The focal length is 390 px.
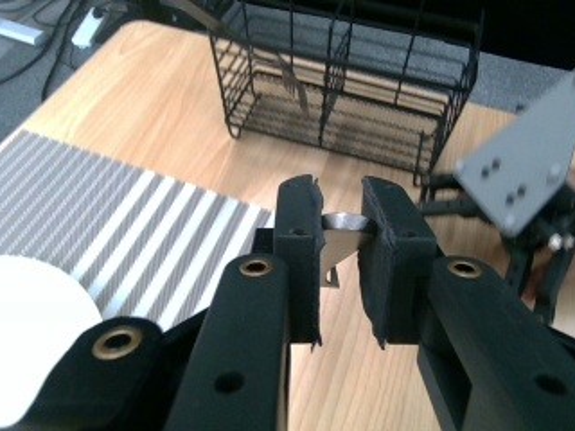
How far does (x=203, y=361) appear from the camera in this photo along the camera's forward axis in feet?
0.180

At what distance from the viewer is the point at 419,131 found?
0.403 metres

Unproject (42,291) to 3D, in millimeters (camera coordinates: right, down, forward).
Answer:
(-181, 57, 299)

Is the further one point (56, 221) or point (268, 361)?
point (56, 221)

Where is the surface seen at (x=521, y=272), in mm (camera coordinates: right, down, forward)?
(157, 38, 250)

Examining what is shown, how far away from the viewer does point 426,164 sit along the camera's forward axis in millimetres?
383

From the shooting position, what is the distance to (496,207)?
21.4 centimetres

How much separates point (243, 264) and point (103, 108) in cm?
43.0

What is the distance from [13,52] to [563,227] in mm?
1863

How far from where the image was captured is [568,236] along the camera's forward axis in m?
0.231

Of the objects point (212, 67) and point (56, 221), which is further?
point (212, 67)

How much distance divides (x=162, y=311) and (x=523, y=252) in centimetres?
27.2

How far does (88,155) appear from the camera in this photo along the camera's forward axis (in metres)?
0.406

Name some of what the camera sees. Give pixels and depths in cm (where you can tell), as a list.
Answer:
- utensil (286,70): 37.1 cm
- spoon (344,232)

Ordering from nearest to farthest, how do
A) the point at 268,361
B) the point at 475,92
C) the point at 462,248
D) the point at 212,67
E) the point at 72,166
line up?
the point at 268,361 < the point at 462,248 < the point at 72,166 < the point at 212,67 < the point at 475,92

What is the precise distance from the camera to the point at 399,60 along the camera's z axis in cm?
140.1

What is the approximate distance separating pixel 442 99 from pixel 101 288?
392 millimetres

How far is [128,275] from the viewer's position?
33.7 centimetres
